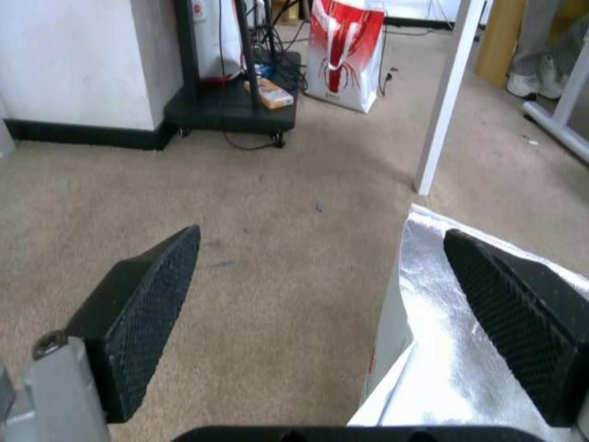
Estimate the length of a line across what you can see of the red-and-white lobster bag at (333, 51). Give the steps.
Actual span ~ 30.6 cm
Endpoints: (306, 49), (382, 57)
Span in the image = sqrt((382 - 306)**2 + (57 - 49)**2) = 76 px
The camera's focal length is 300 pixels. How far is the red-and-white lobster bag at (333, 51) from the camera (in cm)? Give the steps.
Distance = focal length * actual span / span in the image = 300 * 30.6 / 76 = 120.8 cm
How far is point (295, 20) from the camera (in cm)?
239.0
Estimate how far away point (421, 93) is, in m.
1.422
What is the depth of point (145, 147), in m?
0.917
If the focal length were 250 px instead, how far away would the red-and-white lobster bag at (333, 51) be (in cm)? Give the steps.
Distance = focal length * actual span / span in the image = 250 * 30.6 / 76 = 100.7 cm
